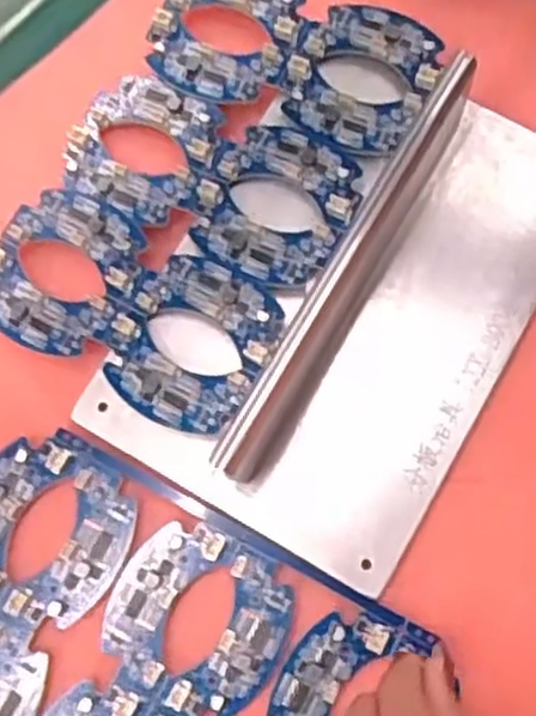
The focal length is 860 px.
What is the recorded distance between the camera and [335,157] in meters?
0.35

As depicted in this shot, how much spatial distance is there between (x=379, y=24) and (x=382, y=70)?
20 millimetres

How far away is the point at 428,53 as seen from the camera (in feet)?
1.18

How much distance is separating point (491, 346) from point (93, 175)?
18.3cm

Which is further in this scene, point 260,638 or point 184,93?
point 184,93

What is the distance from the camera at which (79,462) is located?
353 mm

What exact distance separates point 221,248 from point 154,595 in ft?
0.46

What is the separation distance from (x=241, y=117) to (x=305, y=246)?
0.07 m

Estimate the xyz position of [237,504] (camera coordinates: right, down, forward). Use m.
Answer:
(-0.012, 0.057, 0.342)

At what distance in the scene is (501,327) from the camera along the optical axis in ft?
1.14

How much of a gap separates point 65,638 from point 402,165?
0.721 feet

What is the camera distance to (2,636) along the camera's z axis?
34.1 centimetres

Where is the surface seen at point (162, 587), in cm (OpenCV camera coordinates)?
(-4.0, 8.8, 34.1)

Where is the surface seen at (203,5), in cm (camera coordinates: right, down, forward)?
(-2.9, -15.9, 38.5)

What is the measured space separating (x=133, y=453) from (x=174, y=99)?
15.2cm

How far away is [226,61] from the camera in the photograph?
0.37 m

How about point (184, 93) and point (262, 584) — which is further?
point (184, 93)

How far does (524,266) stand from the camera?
0.35 m

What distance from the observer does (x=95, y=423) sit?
353mm

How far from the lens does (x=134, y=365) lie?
0.35 metres
